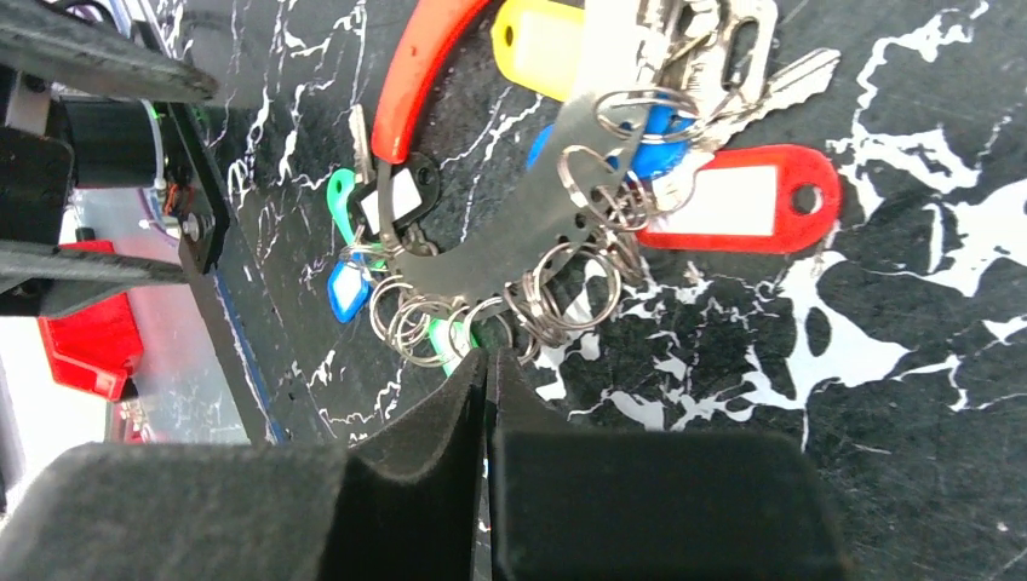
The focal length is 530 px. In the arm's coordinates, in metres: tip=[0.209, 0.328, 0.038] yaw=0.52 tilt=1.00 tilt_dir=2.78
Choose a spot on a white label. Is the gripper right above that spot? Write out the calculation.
White label: at (729, 208)
Where the gripper would land: (533, 345)
Error right in the picture ≈ 0.060 m
Error up in the picture ≈ 0.042 m
Picture right, in the arm's axes = (cos(yaw), sin(yaw)) = (cos(0.52), sin(0.52)) = (0.868, 0.497)
Picture up, in the arm's axes = (-sin(yaw), cos(yaw)) = (-0.497, 0.868)
Move = error right · picture right + error up · picture up = 0.060 · (0.868, 0.497) + 0.042 · (-0.497, 0.868) = (0.031, 0.066) m
Goal = tip + move = (0.209, 0.328) + (0.031, 0.066) = (0.240, 0.394) m
Length of the move = √(0.031² + 0.066²) = 0.073 m
Lined up (within 0.02 m)? 0.073 ≥ 0.02, so no
